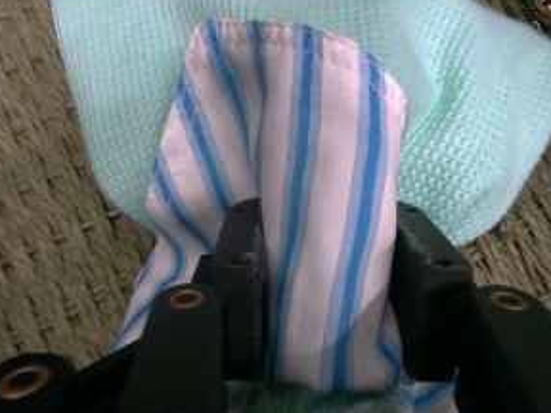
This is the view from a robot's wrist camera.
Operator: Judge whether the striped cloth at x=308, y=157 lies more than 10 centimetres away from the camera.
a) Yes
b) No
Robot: b) No
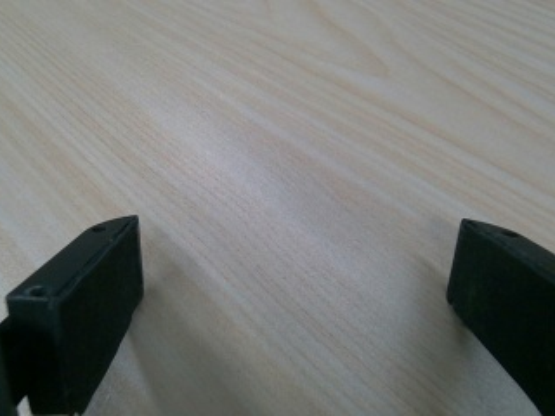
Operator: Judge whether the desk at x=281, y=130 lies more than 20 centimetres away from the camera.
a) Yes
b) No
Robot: b) No
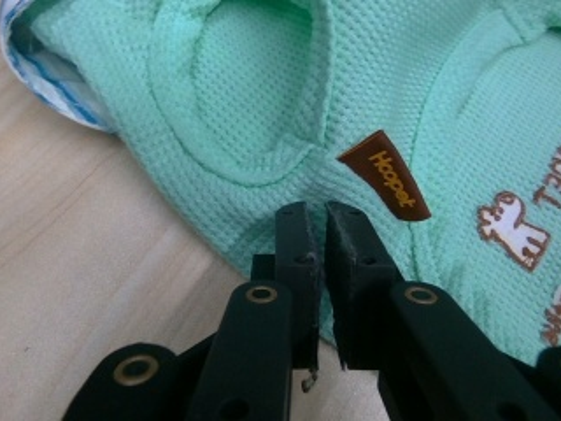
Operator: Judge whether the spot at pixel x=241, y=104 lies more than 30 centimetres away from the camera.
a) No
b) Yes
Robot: a) No
